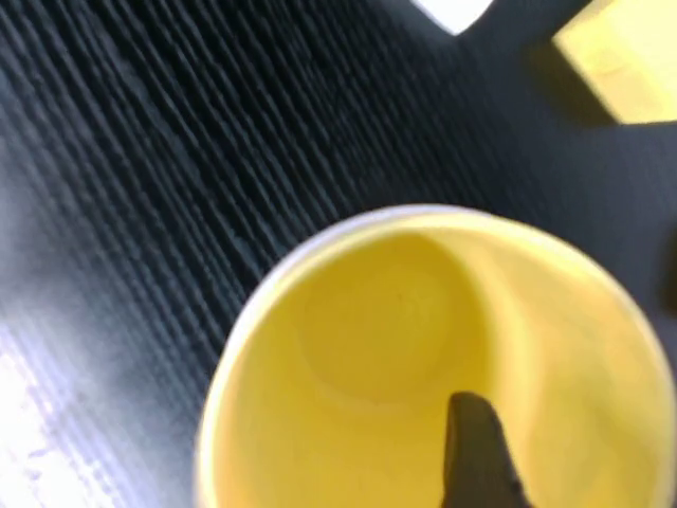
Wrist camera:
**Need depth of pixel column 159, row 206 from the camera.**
Roughly 19.3 centimetres from the viewpoint.

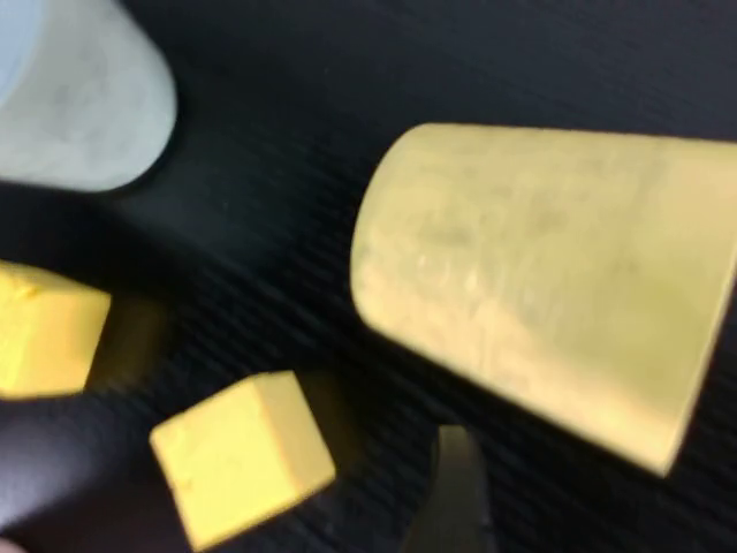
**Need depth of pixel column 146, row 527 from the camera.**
Roughly 22.6 centimetres from the viewpoint.

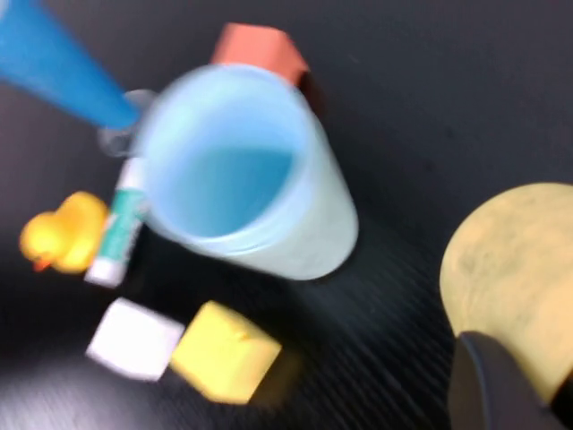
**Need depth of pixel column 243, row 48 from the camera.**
Roughly 33.0 centimetres from the viewpoint.

